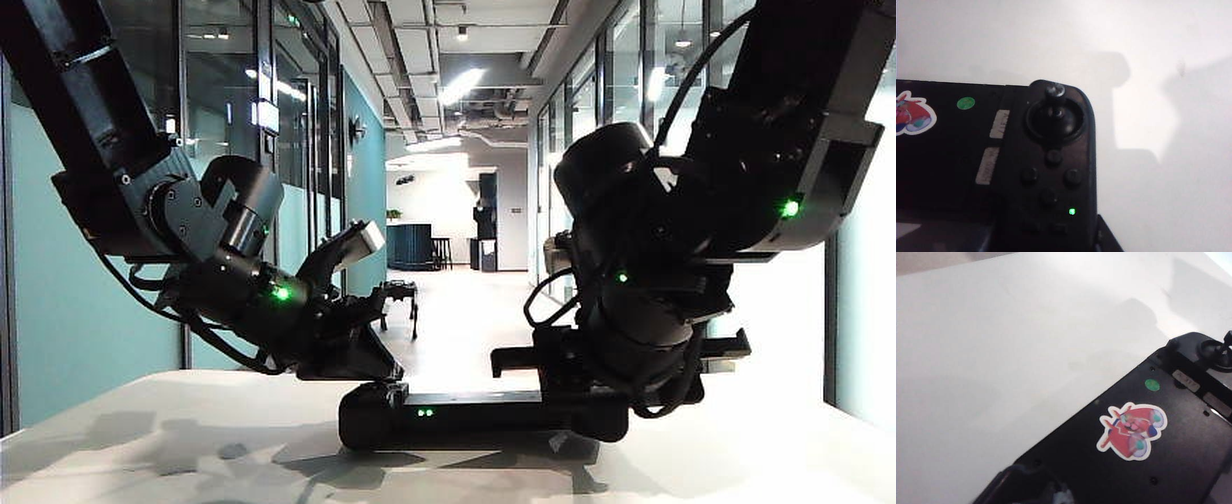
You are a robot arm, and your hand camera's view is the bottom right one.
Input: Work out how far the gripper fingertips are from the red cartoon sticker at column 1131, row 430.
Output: The straight-line distance between the gripper tips and the red cartoon sticker at column 1131, row 430 is 7.0 centimeters.
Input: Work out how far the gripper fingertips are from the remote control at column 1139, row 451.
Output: The straight-line distance between the gripper tips and the remote control at column 1139, row 451 is 6.5 centimeters.
